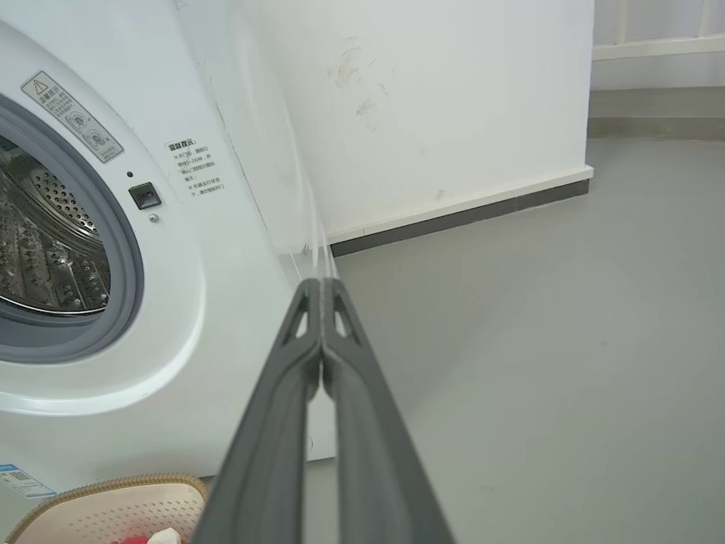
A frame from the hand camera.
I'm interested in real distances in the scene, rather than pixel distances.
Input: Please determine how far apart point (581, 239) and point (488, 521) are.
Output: 66.2 centimeters.
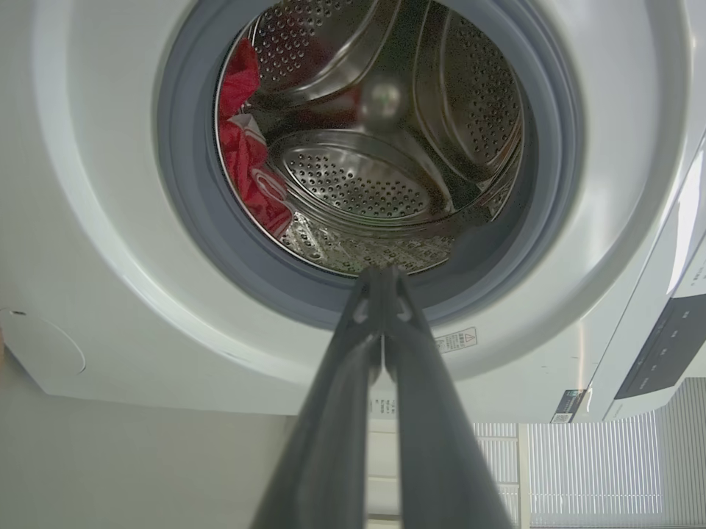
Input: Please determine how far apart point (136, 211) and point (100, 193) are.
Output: 3.3 centimeters.
